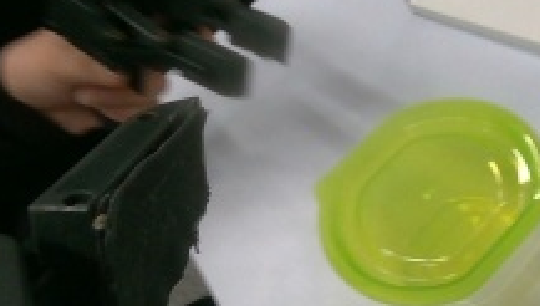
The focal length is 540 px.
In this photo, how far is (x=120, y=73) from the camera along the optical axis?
12.89 inches

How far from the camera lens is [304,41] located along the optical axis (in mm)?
494

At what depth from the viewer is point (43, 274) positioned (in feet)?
0.236

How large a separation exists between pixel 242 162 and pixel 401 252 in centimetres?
22.5

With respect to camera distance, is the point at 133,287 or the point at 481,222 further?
the point at 481,222

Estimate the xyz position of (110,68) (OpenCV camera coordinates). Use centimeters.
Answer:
(-8.9, -4.9, 32.0)

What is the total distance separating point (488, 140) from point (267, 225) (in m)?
0.182

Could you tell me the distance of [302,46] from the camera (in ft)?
1.606

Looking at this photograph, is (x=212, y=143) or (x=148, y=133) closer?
(x=148, y=133)

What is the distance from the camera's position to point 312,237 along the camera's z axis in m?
0.339

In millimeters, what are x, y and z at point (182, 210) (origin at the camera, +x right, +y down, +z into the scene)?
(-13, 9, 90)

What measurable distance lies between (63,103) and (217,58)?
146 mm

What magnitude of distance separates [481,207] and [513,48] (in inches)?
6.86

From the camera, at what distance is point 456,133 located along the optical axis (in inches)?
9.22

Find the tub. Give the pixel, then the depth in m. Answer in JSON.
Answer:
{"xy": [434, 202], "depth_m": 0.226}

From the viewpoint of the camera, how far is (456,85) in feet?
1.138

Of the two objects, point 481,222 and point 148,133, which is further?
point 481,222

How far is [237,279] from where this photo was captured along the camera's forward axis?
13.88 inches
